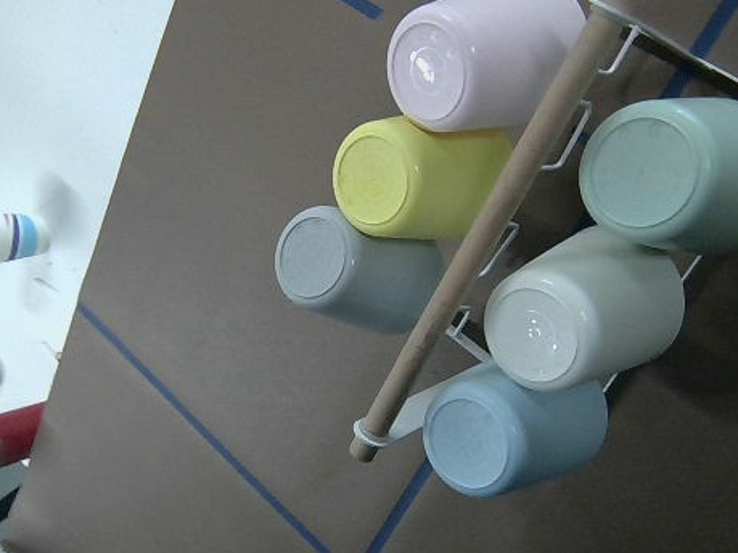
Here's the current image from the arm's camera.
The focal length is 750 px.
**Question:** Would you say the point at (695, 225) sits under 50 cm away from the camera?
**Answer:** Yes

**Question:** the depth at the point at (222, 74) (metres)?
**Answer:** 0.621 m

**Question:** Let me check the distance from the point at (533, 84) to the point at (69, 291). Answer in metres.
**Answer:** 0.662 m

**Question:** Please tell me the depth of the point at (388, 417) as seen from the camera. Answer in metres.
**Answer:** 0.354 m

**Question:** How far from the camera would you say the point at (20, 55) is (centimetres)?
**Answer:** 89.4 cm

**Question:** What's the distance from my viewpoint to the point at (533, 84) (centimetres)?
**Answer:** 35.6 cm

